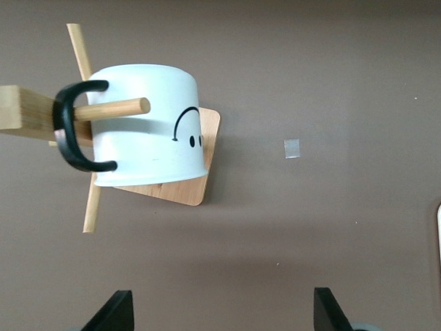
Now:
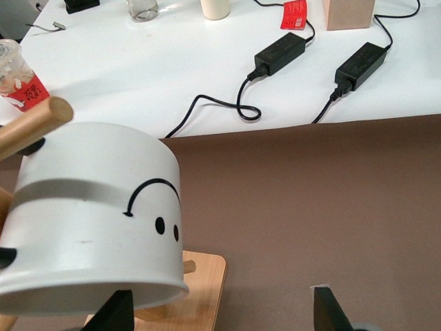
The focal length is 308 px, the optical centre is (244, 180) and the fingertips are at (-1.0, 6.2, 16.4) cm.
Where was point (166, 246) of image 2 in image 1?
[196, 153]
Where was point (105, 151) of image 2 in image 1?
[153, 94]
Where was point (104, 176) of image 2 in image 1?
[157, 116]
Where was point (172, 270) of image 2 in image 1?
[200, 166]
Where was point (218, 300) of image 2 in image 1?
[213, 146]
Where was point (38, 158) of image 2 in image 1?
[107, 98]
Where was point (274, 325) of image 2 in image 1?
[254, 165]
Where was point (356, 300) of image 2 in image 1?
[315, 152]
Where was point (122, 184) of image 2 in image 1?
[168, 120]
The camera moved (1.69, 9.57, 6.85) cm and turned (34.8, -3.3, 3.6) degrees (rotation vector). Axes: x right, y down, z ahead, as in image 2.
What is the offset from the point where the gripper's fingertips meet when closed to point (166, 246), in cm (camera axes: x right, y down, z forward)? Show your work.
Match in image 1: (196, 153)
Lens distortion: small
With the camera's turn undone = (196, 153) rotated by (-34.8, 3.3, -3.6) degrees = (214, 359)
Disparity in y = 359 - 246 = 113 px
Pixels from centre = 359 - 180 = 179 px
Depth = (focal length * move down - pixels from centre * move ahead) / disparity = (308 * 9.57 - 179 * 6.85) / 113 = (2947.56 - 1226.15) / 113 = 1721.41 / 113 = 15.2 cm
Right of the camera = (x - centre x) * depth / focal length = (166 - 244) * 15.2 / 308 = -3.8 cm
Down from the camera = (y - centre y) * depth / focal length = (246 - 180) * 15.2 / 308 = 3.3 cm
From the fingertips = (right, down, depth) - fingertips = (-3.8, 3.3, 15.2) - (-1.0, 6.2, 16.4) = (-2.8, -2.9, -1.2) cm
Between the fingers? no
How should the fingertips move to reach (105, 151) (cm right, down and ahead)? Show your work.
Match in image 1: (153, 94)
Lens distortion: small
With the camera's turn undone = (153, 94) rotated by (-34.8, 3.3, -3.6) degrees = (171, 293)
Disparity in y = 293 - 151 = 142 px
Pixels from centre = 293 - 180 = 113 px
Depth = (focal length * move down - pixels from centre * move ahead) / disparity = (308 * 9.57 - 113 * 6.85) / 142 = (2947.56 - 774.05) / 142 = 2173.51 / 142 = 15.3 cm
Right of the camera = (x - centre x) * depth / focal length = (105 - 244) * 15.3 / 308 = -6.9 cm
Down from the camera = (y - centre y) * depth / focal length = (151 - 180) * 15.3 / 308 = -1.4 cm
From the fingertips = (right, down, depth) - fingertips = (-6.9, -1.4, 15.3) - (-1.0, 6.2, 16.4) = (-5.9, -7.6, -1.1) cm
Between the fingers? no
